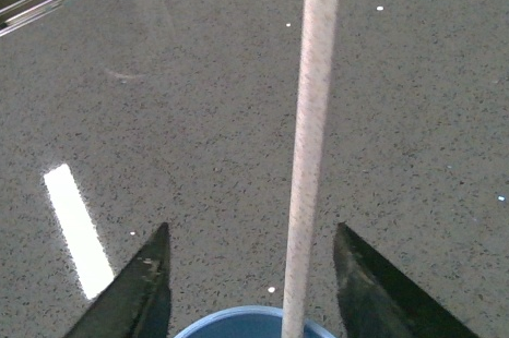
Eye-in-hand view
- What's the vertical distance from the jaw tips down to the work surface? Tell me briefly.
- The fingertips are 16.5 centimeters off the work surface.
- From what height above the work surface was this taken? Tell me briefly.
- The camera is 25.1 centimeters above the work surface.
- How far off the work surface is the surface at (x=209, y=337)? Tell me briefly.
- The surface at (x=209, y=337) is 9.1 centimeters above the work surface.
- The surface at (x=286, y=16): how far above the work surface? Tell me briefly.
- Measured up from the work surface, the surface at (x=286, y=16) is at 0.0 centimeters.
